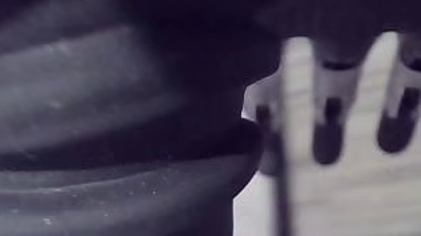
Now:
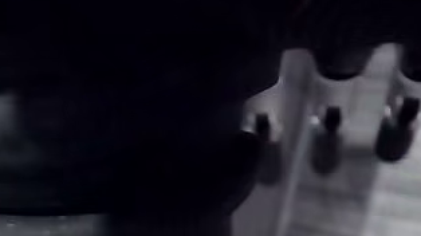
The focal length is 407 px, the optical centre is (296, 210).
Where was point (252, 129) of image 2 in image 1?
on the gripper
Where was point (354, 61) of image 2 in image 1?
on the gripper
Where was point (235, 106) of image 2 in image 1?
on the gripper
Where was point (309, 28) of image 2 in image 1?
on the gripper
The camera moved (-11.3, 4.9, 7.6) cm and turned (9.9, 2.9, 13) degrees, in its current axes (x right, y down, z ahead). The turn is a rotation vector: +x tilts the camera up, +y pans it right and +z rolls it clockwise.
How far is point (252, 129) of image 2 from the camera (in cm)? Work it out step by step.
Same point in image 1: it moves with the camera, so can't triangulate
Estimated depth ≈ 15.1 cm
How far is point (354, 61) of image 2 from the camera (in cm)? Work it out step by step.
Same point in image 1: it moves with the camera, so can't triangulate
Estimated depth ≈ 11.5 cm
